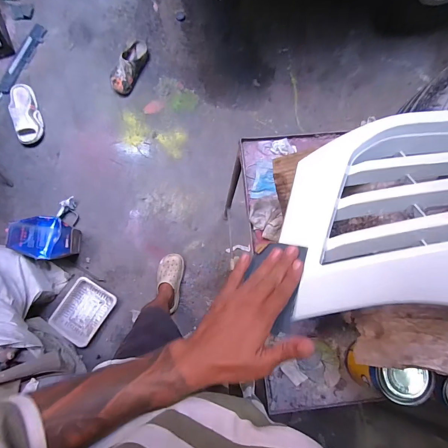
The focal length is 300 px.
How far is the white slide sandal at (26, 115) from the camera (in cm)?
135.2
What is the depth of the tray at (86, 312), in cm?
131.7
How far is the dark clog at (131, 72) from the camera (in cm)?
139.3
